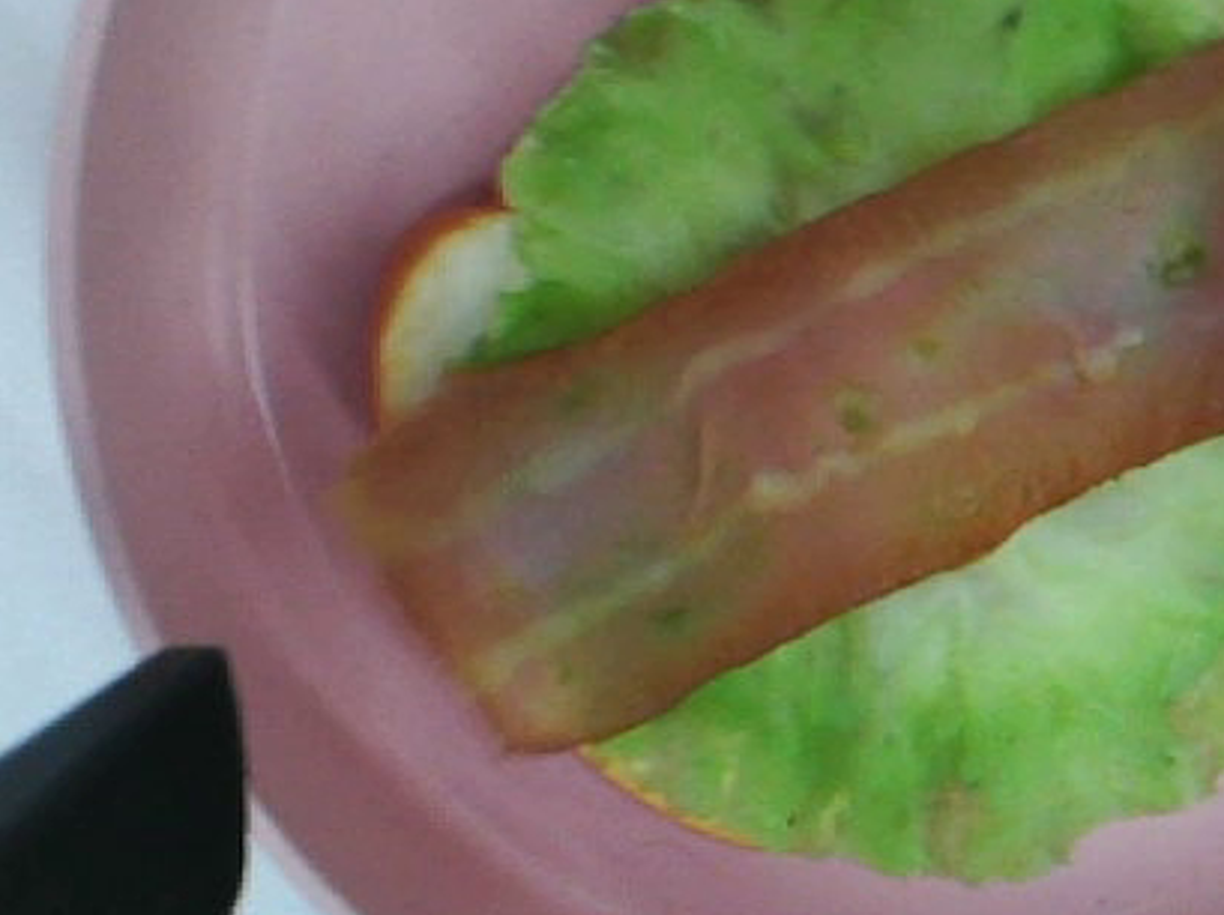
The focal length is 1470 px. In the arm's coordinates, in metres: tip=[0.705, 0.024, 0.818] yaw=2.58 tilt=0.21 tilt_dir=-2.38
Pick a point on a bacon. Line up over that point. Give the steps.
Bacon: pixel (606, 518)
Where the gripper would land: (727, 575)
Error right in the image ≈ -0.014 m
Error up in the image ≈ 0.007 m
Image right, in the arm's axes = (cos(yaw), sin(yaw)) = (cos(2.58), sin(2.58)) = (-0.846, 0.533)
Image up, in the arm's axes = (-sin(yaw), cos(yaw)) = (-0.533, -0.846)
Move = error right · image right + error up · image up = -0.014 · (-0.846, 0.533) + 0.007 · (-0.533, -0.846) = (0.008, -0.013) m
Target = tip + move = (0.705, 0.024) + (0.008, -0.013) = (0.713, 0.011) m
Distance to move = √(0.008² + (-0.013)²) = 0.015 m
Lined up before moving (within 0.02 m)? 0.015 < 0.02, so yes
